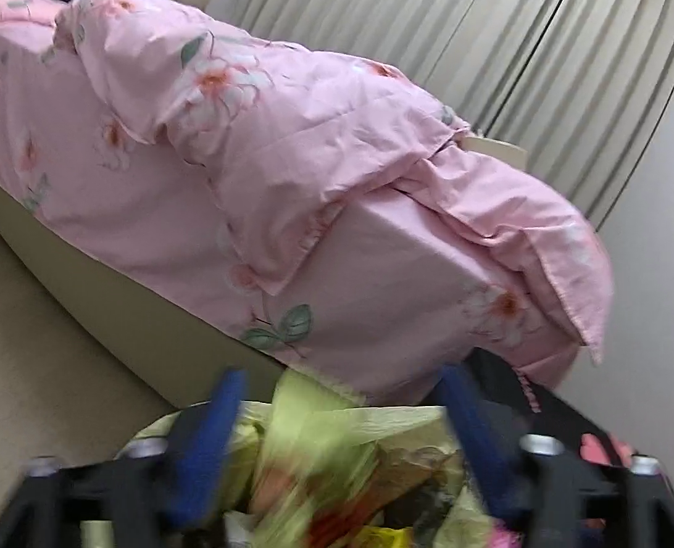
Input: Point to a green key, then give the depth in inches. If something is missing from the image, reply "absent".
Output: absent
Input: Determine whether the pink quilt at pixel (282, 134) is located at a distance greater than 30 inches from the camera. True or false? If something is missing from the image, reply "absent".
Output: False
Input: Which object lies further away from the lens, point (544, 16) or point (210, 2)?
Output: Point (210, 2)
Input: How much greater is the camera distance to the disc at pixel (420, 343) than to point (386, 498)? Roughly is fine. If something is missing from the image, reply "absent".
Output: absent
